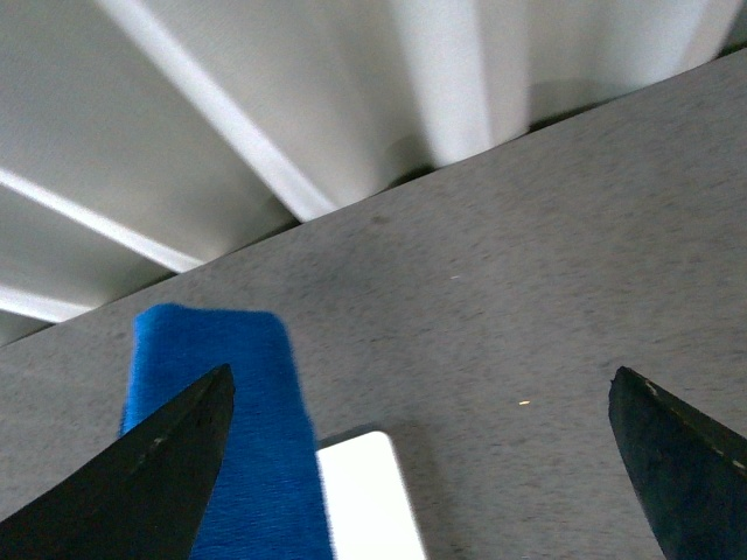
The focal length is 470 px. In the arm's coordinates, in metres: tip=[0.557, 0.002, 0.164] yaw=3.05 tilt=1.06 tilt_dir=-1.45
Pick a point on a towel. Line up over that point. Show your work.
Towel: at (265, 508)
Going straight down, the gripper lands at: (510, 486)
Gap right in the image ≈ -0.098 m
Gap up in the image ≈ -0.019 m
Image right, in the arm's axes = (cos(yaw), sin(yaw)) = (cos(3.05), sin(3.05)) = (-0.996, 0.091)
Image up, in the arm's axes = (-sin(yaw), cos(yaw)) = (-0.091, -0.996)
Move = gap right × image right + gap up × image up = -0.098 × (-0.996, 0.091) + (-0.019) × (-0.091, -0.996) = (0.099, 0.010) m
Target = tip + move = (0.557, 0.002) + (0.099, 0.010) = (0.656, 0.012) m
Length of the move = √(0.099² + 0.010²) = 0.100 m
Lined up already (within 0.02 m)? 0.100 ≥ 0.02, so no
